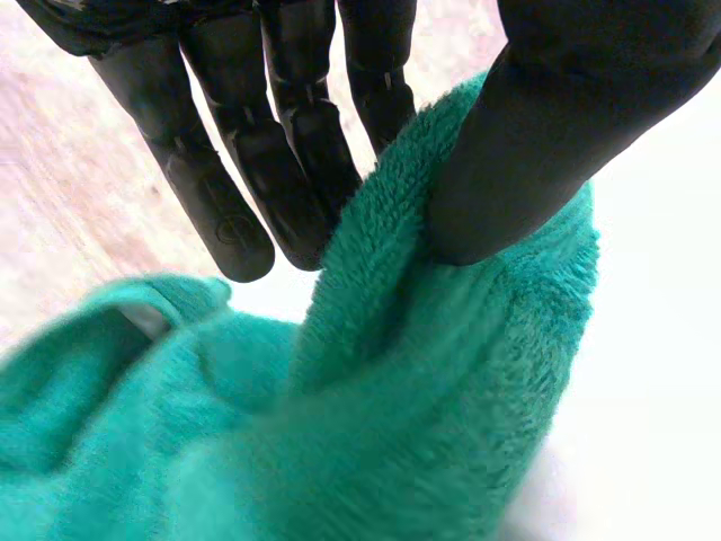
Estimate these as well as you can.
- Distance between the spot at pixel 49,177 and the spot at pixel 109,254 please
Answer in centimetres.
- Approximately 10.6 centimeters.
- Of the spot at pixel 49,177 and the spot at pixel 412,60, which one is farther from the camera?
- The spot at pixel 412,60.
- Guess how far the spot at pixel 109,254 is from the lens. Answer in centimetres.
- Approximately 53.7 centimeters.
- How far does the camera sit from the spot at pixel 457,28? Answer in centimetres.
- Approximately 84.4 centimeters.
